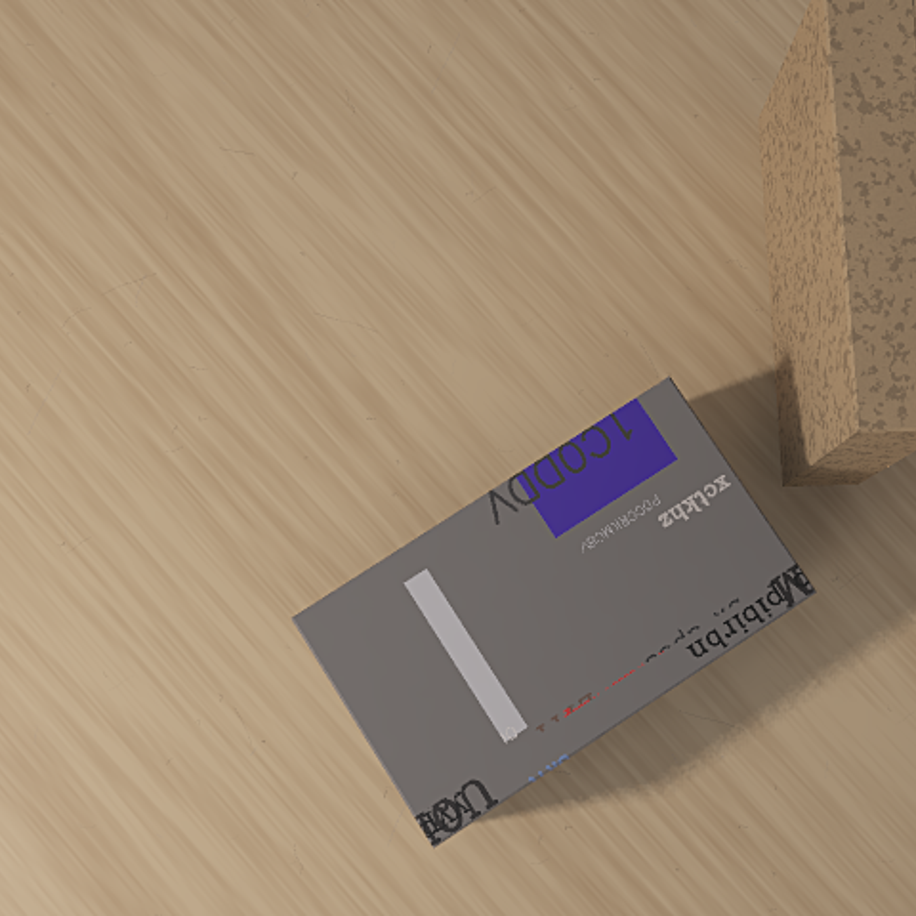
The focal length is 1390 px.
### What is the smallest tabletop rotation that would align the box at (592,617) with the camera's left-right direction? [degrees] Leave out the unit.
33

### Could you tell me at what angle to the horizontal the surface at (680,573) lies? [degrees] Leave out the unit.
0

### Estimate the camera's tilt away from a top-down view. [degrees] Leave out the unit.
10

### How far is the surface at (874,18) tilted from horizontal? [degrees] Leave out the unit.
0

